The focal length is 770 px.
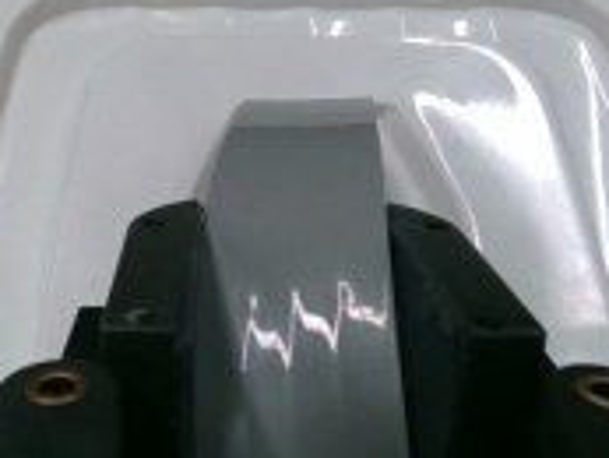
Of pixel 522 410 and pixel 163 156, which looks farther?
pixel 163 156

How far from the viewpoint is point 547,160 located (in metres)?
0.166

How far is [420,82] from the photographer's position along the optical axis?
6.87 inches

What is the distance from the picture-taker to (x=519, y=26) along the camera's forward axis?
7.32 inches

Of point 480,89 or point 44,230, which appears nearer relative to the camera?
point 44,230

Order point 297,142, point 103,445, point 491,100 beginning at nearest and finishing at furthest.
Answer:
point 103,445 → point 297,142 → point 491,100

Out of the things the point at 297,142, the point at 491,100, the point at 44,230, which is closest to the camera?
the point at 297,142

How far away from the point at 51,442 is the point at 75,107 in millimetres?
117

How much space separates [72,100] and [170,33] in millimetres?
29

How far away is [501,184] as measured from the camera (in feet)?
0.524

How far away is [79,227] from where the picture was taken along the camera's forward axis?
0.146 m

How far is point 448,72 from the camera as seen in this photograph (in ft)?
0.580

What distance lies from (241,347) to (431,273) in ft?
0.072

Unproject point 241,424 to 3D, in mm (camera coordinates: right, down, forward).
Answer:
(-7, 20, 81)

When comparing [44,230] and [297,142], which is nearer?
[297,142]

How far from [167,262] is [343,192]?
2.6 cm

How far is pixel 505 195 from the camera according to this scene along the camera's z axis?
0.158 m

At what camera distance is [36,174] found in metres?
0.155

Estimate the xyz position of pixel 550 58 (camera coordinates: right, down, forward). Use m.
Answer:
(0.056, -0.039, 0.182)

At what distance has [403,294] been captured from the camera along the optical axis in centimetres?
9.0

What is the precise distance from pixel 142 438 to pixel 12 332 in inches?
2.58

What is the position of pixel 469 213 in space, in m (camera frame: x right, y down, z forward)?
(0.031, -0.003, 0.153)
